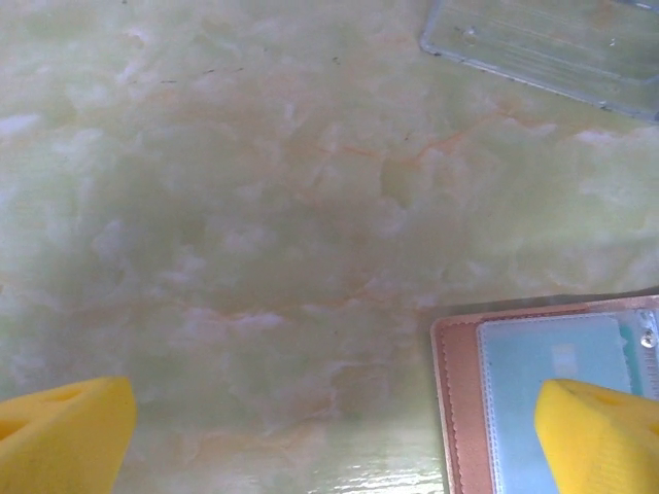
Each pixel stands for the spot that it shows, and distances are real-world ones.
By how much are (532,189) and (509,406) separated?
83mm

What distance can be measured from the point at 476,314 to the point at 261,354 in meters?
0.08

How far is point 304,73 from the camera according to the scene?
163mm

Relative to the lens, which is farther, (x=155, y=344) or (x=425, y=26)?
(x=425, y=26)

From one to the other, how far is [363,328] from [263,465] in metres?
0.06

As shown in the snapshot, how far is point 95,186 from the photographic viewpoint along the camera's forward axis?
154 mm

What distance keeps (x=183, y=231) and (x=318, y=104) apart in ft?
0.24

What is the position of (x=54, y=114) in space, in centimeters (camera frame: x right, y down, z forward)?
(-10.8, -5.2, 15.7)

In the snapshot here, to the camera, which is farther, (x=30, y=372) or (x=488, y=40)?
(x=488, y=40)

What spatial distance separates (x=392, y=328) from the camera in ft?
0.49

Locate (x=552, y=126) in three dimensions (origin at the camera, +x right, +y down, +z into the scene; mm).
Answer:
(91, -49, 163)

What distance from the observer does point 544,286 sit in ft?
0.51

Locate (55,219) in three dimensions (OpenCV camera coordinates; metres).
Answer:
(-0.104, -0.010, 0.151)

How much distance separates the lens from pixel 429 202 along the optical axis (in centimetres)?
15.7

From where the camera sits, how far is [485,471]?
143mm

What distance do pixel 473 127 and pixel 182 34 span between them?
12.4 cm

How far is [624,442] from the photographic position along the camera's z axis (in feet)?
0.21

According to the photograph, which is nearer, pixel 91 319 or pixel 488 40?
pixel 91 319

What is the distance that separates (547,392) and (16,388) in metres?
0.17

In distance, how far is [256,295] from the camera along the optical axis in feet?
0.49

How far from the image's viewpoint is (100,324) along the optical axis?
0.15 m
